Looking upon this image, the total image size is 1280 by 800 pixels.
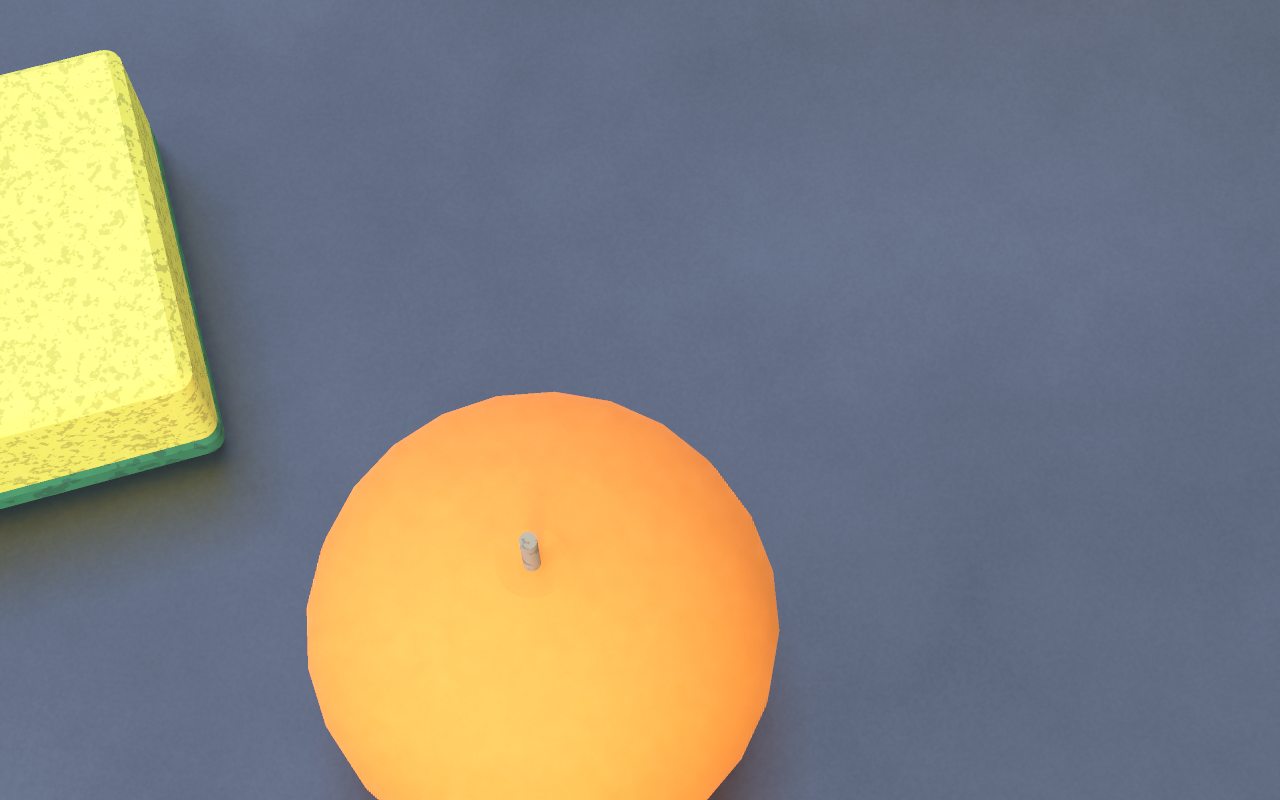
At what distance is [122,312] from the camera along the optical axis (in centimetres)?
35.9

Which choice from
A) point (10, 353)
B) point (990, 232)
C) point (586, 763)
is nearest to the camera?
point (586, 763)

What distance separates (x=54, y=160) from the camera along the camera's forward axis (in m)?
0.37

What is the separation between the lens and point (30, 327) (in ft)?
1.17

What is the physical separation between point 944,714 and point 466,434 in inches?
3.91

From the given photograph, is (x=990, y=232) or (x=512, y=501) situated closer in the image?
(x=512, y=501)

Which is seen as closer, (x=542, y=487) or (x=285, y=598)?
(x=542, y=487)

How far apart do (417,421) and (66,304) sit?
2.50 inches

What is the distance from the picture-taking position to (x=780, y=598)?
373 millimetres

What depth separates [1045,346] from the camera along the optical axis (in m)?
0.39

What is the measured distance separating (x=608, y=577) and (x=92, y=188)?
0.12m

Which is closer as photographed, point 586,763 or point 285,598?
point 586,763

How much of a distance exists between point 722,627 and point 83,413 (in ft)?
0.37

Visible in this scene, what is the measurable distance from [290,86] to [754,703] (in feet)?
0.51

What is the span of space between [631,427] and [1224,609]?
0.11m

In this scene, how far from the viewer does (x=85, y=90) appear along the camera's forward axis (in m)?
0.37

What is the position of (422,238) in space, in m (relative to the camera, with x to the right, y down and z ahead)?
(-0.039, -0.029, 0.398)

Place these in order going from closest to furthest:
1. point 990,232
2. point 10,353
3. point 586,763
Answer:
point 586,763
point 10,353
point 990,232

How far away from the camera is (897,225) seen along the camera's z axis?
399 millimetres

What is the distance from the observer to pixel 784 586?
0.37 meters

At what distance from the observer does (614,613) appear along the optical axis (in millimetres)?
306

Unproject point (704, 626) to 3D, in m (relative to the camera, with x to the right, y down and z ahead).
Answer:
(0.009, 0.032, 0.312)

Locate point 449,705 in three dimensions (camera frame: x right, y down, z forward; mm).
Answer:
(-26, 42, 305)
